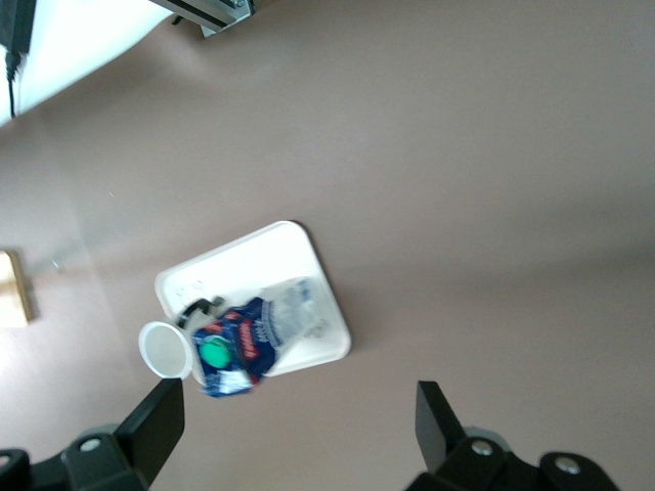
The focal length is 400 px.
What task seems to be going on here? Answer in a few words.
Handling items on a tray
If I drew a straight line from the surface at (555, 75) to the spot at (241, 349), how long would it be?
approximately 0.451 m
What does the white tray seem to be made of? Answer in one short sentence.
The white tray seems to be made of plastic.
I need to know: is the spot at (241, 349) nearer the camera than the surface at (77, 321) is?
yes
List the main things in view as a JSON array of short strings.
["white tray", "white cup", "blue packet with a green cap or disc", "black curved object", "black gripper fingers", "tan object at the left edge", "black cable", "grey metal piece at the top edge", "grey surface"]
